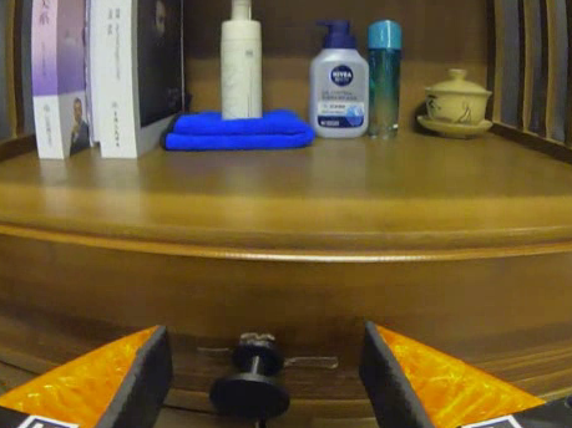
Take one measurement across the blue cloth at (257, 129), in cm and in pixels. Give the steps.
Actual size ≈ 12.7 cm
Opposite edges: (169, 132), (310, 128)
Size in pixels = √((310 - 169)² + (132 - 128)²) = 141 px
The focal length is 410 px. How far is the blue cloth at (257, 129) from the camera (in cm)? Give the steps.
Distance from the camera = focal length × actual size / size in pixels = 410 × 12.7 / 141 = 36.9 cm
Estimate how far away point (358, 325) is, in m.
0.175
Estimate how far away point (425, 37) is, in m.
0.470
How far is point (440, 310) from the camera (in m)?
0.172
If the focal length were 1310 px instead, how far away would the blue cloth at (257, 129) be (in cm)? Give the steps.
Distance from the camera = focal length × actual size / size in pixels = 1310 × 12.7 / 141 = 118.0 cm
